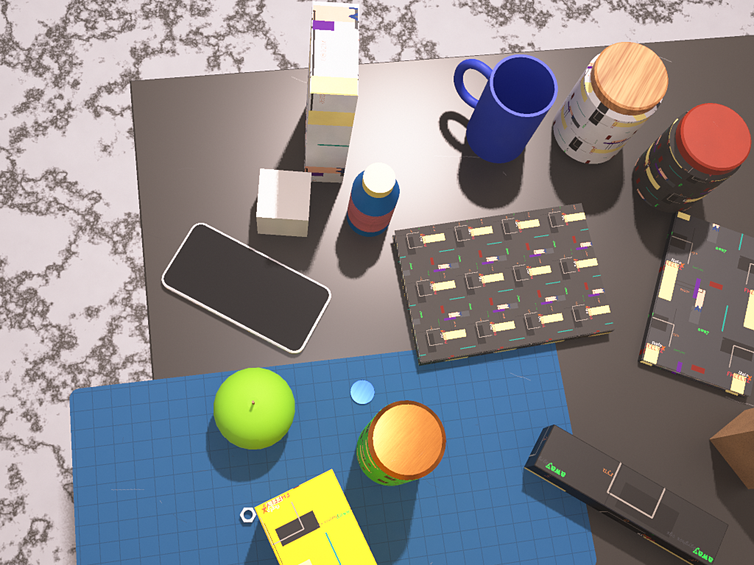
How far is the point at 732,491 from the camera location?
854 millimetres

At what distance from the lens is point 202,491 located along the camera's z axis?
0.800 m

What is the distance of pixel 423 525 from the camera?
0.813 m

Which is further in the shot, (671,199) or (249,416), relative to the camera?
(671,199)

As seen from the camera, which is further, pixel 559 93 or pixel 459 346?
pixel 559 93

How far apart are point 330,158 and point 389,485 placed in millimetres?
320

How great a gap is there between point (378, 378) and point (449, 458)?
0.104m

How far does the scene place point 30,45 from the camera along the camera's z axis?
74.35 inches

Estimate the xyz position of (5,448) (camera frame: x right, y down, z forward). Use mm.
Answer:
(-718, 321, 1657)

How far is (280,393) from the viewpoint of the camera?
771 mm

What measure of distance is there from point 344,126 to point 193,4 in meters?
1.346

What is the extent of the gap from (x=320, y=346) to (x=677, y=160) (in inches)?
15.53

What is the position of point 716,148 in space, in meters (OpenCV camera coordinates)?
(0.327, -0.129, 0.824)

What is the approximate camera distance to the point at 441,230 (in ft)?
2.880

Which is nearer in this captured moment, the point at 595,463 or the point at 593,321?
the point at 595,463

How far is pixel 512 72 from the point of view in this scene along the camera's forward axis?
86.4 cm

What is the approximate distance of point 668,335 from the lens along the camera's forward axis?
0.879 metres
